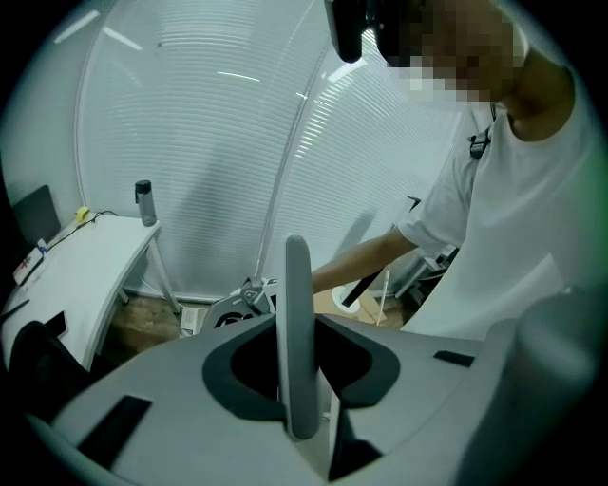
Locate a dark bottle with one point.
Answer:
[142,201]

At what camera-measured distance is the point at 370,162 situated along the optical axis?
716mm

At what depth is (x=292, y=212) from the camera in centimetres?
77.6

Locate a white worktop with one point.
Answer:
(86, 270)

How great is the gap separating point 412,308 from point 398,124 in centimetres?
248.8

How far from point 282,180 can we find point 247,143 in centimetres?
23.2

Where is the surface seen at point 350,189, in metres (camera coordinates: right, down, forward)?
(0.283, -0.315, 0.787)

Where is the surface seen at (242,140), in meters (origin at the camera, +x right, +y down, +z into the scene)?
(-0.248, -0.435, 0.502)

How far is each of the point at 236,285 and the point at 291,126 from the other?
1042 mm

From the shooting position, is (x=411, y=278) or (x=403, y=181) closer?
(x=403, y=181)

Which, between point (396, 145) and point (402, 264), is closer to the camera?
point (396, 145)

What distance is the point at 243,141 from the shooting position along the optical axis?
508mm

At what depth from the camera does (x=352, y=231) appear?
98.5 cm

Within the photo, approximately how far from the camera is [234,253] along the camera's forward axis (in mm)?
828

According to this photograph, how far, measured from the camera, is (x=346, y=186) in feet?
2.53

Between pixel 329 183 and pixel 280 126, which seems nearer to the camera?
pixel 280 126

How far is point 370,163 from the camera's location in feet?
2.36

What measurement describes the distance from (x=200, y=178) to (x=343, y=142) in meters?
0.70

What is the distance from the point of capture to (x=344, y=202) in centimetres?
83.0
